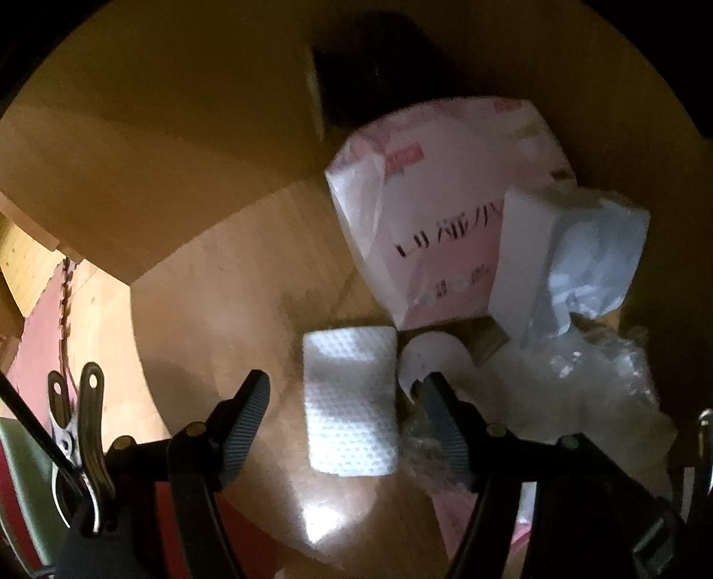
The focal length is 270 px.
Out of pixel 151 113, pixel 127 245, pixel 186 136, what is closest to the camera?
pixel 151 113

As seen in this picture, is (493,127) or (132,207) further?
(132,207)

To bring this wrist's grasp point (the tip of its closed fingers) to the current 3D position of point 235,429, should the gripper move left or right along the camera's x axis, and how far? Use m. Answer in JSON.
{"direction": "left", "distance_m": 0.035}

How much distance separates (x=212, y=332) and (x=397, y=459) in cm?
13.9

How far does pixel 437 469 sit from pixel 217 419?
10.3cm

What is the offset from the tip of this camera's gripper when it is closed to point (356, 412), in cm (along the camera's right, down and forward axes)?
(0.5, 1.9, -0.5)

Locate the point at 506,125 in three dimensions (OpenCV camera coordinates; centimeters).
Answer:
(7.6, -8.4, 9.2)

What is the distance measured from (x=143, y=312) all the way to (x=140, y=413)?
0.203 m

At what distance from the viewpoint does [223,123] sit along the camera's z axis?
104 millimetres

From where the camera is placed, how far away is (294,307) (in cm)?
16.7

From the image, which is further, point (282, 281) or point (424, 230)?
point (282, 281)

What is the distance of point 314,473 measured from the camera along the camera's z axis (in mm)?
131

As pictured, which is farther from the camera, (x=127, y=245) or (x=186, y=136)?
(x=127, y=245)

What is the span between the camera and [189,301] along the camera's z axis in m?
0.181

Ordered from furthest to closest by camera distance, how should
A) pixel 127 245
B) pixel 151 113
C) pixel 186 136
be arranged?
pixel 127 245 > pixel 186 136 > pixel 151 113

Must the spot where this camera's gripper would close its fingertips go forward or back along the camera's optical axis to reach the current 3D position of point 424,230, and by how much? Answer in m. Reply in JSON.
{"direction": "back", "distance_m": 0.031}

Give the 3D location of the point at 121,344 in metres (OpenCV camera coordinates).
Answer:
(-0.354, 0.066, 0.323)

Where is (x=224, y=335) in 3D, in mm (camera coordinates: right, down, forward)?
(-80, 22, 168)

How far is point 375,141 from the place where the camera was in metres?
0.095

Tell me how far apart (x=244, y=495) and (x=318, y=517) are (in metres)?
0.048

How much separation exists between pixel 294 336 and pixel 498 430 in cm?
12.2

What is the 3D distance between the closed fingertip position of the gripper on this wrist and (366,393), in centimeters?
1.4

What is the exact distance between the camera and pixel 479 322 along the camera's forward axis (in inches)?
5.57

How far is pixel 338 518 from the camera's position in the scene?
0.119 metres

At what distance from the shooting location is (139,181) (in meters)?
0.105

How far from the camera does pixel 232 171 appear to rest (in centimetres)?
13.4

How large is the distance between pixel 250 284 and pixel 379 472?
140 millimetres
